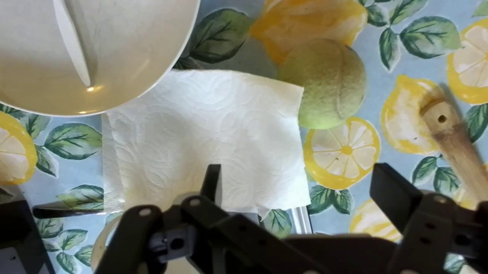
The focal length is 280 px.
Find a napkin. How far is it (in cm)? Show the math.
Location: (210, 141)
Edges: (103, 143), (301, 143)
Apparent size = 301 - 103 = 198 px
Actual size ≈ 18.1 cm
Depth = focal length × actual size / apparent size = 280 × 18.1 / 198 = 25.6 cm
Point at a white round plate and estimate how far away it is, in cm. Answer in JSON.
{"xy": [129, 65], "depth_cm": 22.5}
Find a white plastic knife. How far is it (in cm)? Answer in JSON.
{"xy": [73, 43], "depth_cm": 22.2}
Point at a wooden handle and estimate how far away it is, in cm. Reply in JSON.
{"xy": [457, 145], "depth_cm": 25.9}
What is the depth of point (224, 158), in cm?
26.5
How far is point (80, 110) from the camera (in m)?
0.223
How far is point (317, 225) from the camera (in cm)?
29.8
